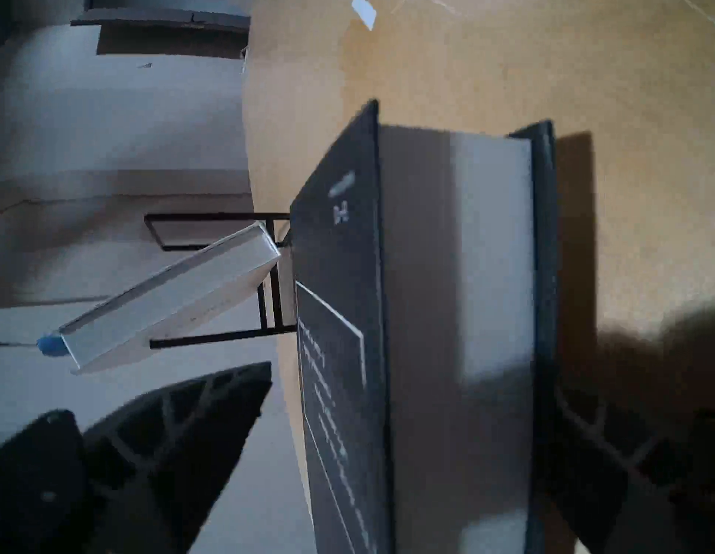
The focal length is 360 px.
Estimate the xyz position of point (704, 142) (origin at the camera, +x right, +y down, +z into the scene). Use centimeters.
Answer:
(6.9, -2.7, 5.6)

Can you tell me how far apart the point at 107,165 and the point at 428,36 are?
217.4 cm

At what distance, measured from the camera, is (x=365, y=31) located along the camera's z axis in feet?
0.652

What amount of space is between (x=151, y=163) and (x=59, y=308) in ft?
3.004

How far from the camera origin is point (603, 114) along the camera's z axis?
0.076 m

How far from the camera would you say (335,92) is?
0.831 feet

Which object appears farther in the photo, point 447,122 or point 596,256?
point 447,122

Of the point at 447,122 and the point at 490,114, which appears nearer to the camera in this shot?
the point at 490,114

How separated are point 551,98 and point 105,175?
2228 millimetres

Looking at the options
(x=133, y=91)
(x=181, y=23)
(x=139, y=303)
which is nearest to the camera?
(x=139, y=303)

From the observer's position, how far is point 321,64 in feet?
0.922

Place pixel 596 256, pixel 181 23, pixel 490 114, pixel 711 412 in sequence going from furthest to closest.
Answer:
1. pixel 181 23
2. pixel 490 114
3. pixel 596 256
4. pixel 711 412

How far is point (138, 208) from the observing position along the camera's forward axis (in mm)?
1916

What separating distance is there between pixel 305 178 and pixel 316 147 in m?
0.048

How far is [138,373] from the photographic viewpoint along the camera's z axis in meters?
1.269

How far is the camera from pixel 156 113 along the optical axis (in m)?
2.128

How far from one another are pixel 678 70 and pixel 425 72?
10.6cm

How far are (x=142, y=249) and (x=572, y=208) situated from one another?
2.039m

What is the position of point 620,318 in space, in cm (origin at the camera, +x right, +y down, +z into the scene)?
(6.3, 1.0, 7.8)

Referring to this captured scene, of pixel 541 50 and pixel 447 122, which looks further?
pixel 447 122

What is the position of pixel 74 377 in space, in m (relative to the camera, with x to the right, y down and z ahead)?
(-1.002, 0.355, 1.189)

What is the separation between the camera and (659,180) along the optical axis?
66mm

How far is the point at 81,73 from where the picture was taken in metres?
2.560
